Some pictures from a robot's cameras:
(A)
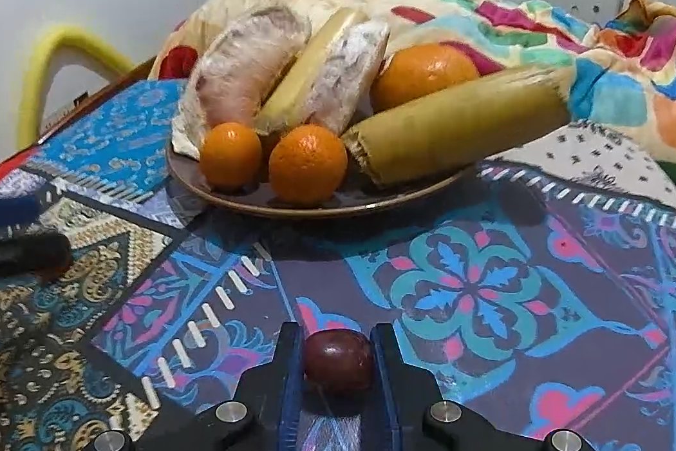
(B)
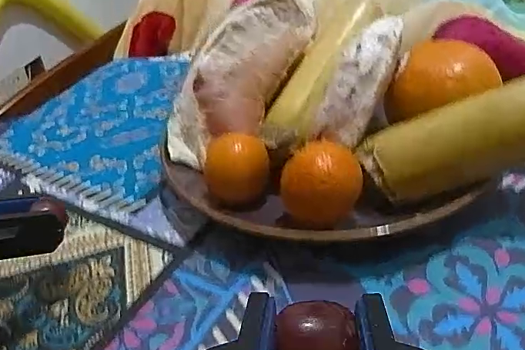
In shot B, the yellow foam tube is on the right.
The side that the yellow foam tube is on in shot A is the left.
